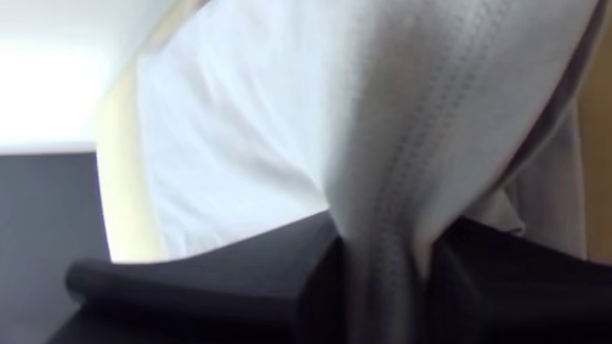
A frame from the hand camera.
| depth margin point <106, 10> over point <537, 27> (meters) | 0.280 |
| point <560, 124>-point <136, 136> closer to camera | point <560, 124> |
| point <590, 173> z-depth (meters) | 0.091 |
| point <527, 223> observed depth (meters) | 0.099 |
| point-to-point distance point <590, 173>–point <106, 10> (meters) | 0.411 |
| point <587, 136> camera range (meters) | 0.090 |
